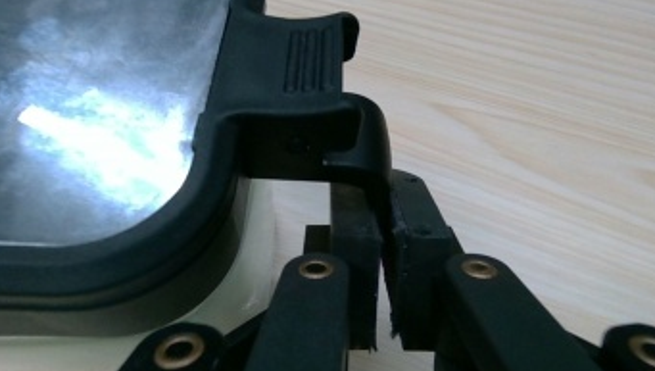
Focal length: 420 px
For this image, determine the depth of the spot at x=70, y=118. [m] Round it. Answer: Roughly 0.07 m.
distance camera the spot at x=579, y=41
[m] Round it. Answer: Roughly 0.21 m from the viewpoint.
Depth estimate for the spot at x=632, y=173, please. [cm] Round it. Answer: I'd estimate 16 cm.
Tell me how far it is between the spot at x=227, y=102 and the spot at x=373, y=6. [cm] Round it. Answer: Just about 17 cm.
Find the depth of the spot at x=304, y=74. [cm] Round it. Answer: 8 cm from the camera.
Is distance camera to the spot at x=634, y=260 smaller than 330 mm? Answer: Yes
